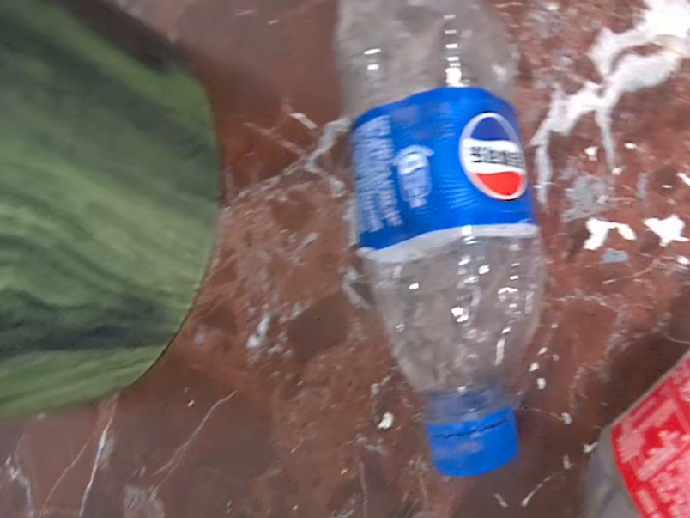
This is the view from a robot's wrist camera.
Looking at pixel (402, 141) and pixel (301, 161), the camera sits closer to pixel (402, 141).
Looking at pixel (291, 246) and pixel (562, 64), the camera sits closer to pixel (562, 64).
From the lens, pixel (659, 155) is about 181 millimetres away.
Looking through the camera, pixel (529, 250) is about 183 millimetres away.
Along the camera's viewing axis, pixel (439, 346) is 180 millimetres out.
